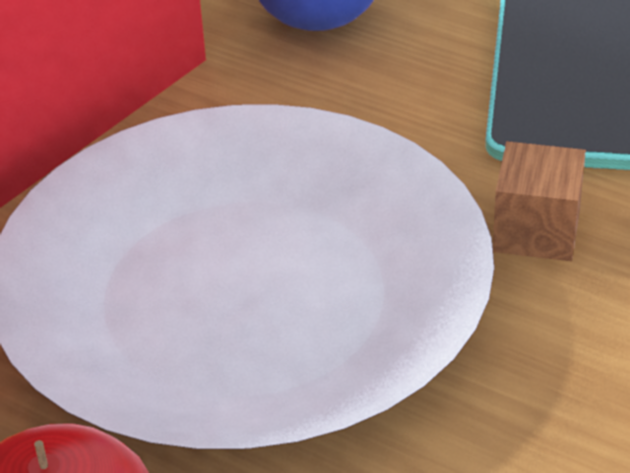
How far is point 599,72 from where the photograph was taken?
704mm

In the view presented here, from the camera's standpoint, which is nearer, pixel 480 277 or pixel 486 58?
pixel 480 277

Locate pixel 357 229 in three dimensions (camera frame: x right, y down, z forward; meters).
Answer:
(0.017, -0.003, 0.636)

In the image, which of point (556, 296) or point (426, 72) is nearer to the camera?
point (556, 296)

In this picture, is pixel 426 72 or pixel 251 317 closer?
pixel 251 317

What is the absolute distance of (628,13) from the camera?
73.9cm

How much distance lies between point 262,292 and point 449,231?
7.7cm

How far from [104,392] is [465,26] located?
11.32 inches

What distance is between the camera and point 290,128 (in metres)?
0.663

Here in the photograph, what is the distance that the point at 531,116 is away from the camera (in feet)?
2.237

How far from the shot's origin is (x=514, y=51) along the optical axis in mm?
719

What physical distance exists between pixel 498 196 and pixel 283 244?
0.293ft

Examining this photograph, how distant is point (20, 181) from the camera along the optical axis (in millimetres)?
665

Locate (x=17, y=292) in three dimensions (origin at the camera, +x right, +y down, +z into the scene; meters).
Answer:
(-0.113, 0.021, 0.594)

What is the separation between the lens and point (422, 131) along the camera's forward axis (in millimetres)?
690

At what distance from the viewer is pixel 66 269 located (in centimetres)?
61.5

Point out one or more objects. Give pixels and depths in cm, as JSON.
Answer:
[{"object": "plate", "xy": [241, 276], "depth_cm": 61.8}]

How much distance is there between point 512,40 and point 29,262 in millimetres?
255
